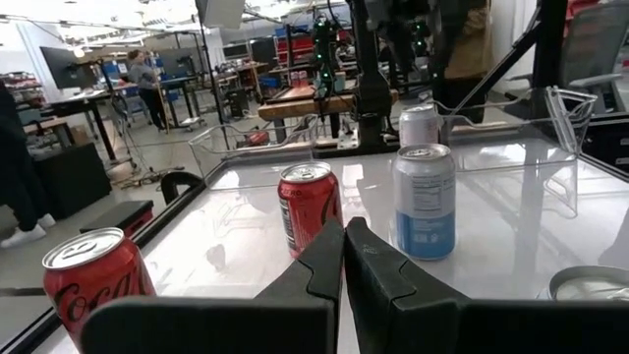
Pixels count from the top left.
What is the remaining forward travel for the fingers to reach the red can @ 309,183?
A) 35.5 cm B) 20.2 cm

B)

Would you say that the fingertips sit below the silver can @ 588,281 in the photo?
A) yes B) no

B)

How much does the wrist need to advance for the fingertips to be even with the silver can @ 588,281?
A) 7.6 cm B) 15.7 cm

B)

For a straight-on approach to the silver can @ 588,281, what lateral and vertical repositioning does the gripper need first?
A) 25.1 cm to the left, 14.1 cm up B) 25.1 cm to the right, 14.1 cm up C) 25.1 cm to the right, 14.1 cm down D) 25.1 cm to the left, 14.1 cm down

C)

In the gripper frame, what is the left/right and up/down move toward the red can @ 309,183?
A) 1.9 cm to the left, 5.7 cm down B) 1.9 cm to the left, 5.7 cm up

A)

